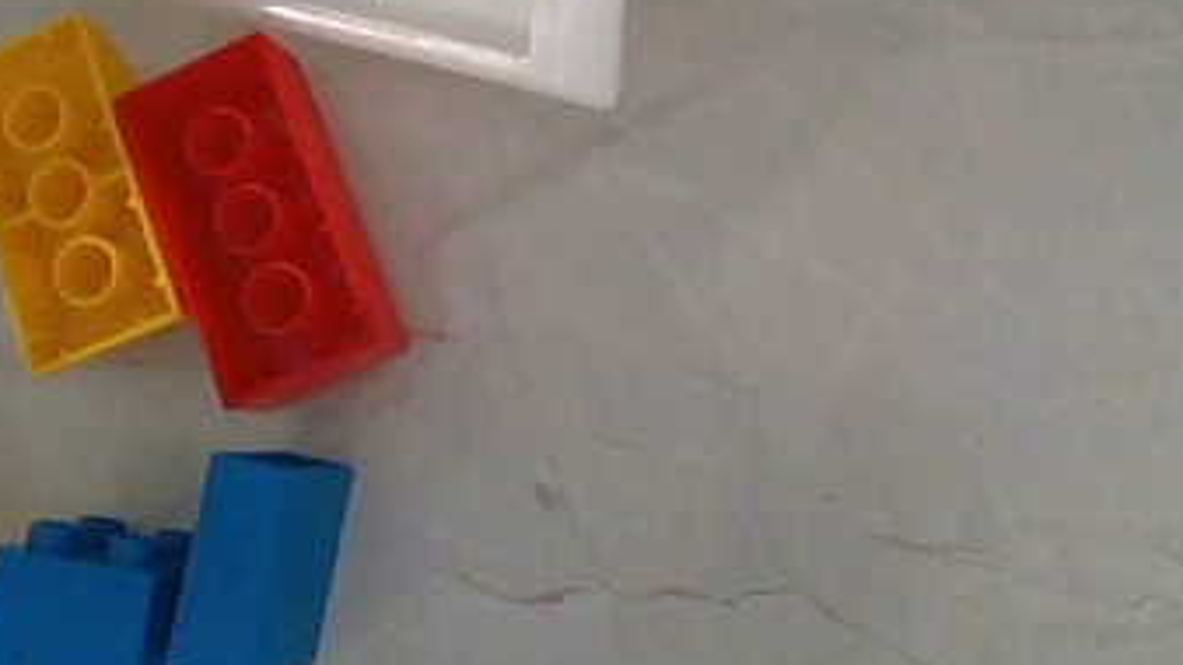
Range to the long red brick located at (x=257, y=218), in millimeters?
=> Approximately 255 mm.
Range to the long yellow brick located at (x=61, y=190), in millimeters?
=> Approximately 262 mm.
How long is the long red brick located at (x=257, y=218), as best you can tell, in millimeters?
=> Somewhere around 66 mm.
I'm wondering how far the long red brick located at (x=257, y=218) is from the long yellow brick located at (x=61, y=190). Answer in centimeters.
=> About 4.1 cm, straight-line.
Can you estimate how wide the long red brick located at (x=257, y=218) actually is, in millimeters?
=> roughly 36 mm
